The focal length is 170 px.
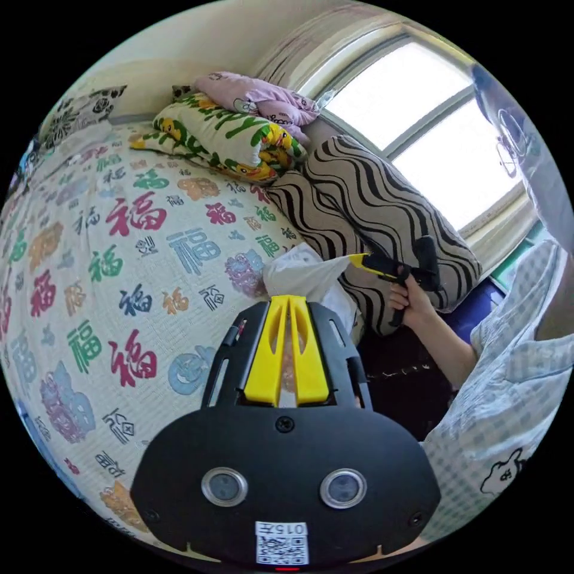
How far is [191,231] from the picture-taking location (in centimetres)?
39.8

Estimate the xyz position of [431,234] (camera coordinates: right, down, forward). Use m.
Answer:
(0.515, -0.209, 0.460)

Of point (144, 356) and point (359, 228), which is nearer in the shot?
point (144, 356)

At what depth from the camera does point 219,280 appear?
0.39 m

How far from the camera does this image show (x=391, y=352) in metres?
0.55

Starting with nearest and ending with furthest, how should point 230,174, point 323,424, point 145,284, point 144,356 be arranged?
point 323,424
point 144,356
point 145,284
point 230,174

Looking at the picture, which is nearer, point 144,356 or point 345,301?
point 144,356

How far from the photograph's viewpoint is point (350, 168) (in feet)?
1.77

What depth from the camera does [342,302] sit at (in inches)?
21.46

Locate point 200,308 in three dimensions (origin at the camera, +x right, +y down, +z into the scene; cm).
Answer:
(-19.4, 3.5, 33.2)

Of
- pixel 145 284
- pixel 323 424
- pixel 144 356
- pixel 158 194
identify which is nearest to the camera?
pixel 323 424

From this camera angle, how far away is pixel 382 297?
24.50 inches

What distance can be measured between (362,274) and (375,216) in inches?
9.33

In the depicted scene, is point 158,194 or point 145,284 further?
point 158,194

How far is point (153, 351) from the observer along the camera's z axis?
0.781 feet

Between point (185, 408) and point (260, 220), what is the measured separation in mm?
616

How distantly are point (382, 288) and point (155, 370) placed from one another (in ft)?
2.46

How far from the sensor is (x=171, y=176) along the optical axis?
0.43 m

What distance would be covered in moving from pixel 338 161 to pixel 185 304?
747 millimetres

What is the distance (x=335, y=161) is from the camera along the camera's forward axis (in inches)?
22.03

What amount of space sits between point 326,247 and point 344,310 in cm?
28.0

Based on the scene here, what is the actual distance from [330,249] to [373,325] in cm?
37.6

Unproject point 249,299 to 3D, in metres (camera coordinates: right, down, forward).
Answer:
(-0.102, 0.020, 0.414)
